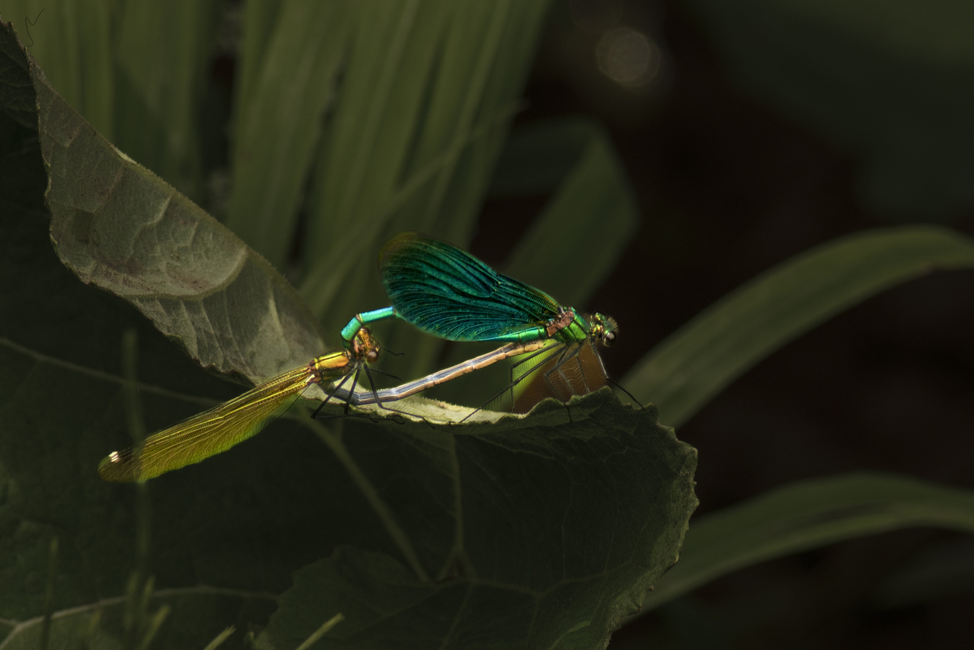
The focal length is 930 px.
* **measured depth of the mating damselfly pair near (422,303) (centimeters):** 15.5
